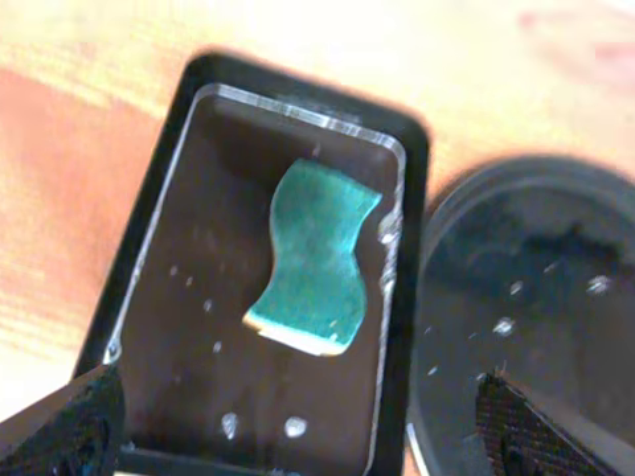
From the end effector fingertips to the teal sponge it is 17 centimeters.
